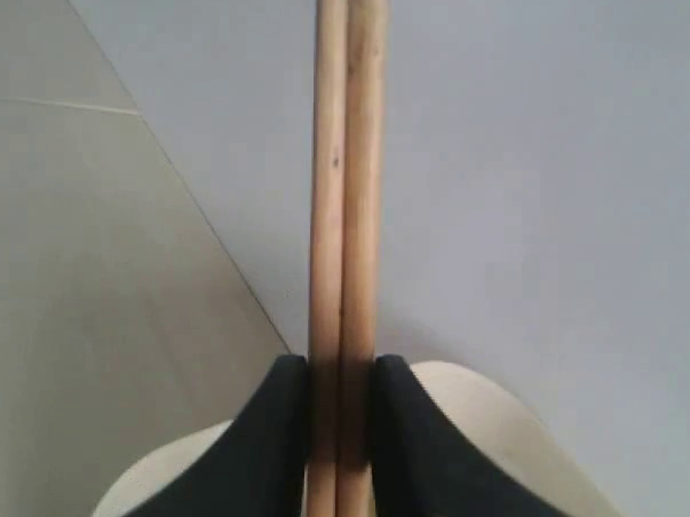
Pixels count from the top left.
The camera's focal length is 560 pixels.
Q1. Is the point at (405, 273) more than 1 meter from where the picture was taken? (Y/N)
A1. N

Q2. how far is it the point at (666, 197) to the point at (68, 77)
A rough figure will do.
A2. 0.68 meters

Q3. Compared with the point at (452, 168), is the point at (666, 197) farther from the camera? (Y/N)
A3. N

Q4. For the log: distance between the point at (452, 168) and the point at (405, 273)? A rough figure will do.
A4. 0.08 meters

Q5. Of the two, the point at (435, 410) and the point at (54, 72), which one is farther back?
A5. the point at (54, 72)

